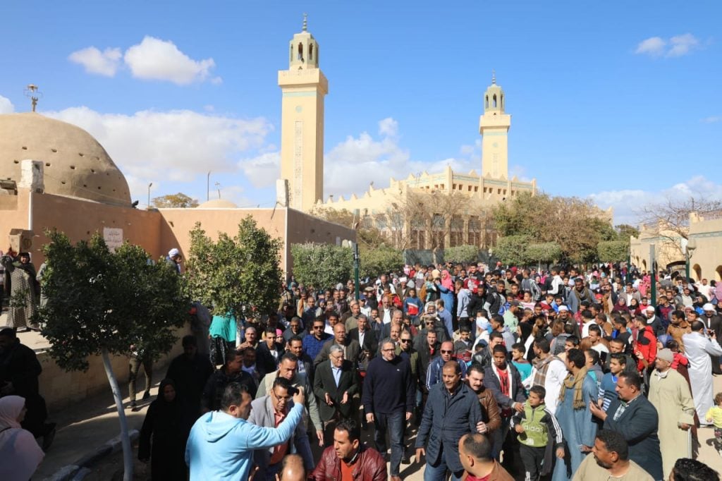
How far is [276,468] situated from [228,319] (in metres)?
5.08

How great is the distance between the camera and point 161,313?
4.96 meters

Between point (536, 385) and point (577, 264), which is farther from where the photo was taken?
point (577, 264)

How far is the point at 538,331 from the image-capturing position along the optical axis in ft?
24.5

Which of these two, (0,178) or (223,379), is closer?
(223,379)

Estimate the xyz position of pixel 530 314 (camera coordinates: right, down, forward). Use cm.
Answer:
(287, 126, 850)

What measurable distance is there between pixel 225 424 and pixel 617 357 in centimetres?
359

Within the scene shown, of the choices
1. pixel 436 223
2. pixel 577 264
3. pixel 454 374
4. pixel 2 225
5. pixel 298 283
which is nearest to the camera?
pixel 454 374

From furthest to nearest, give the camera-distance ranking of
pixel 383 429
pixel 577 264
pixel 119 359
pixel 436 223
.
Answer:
pixel 436 223 → pixel 577 264 → pixel 119 359 → pixel 383 429

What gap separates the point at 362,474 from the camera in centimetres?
317

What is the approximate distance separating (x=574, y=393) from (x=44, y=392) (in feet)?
21.2

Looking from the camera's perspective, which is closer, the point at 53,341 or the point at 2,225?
the point at 53,341

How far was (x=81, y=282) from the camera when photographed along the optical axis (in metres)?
4.46

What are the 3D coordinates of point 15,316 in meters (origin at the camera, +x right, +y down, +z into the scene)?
(-5.97, 1.31, 8.69)

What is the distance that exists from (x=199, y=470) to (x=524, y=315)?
259 inches

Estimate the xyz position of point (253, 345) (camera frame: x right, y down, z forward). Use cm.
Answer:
(-128, 126, 600)

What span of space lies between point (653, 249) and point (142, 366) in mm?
11793

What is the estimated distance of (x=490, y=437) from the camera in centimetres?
440

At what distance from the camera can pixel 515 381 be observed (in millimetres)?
5059

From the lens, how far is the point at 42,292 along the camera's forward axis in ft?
14.9

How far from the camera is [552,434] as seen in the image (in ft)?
14.8

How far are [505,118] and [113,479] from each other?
7113cm

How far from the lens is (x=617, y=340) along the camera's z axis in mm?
5605
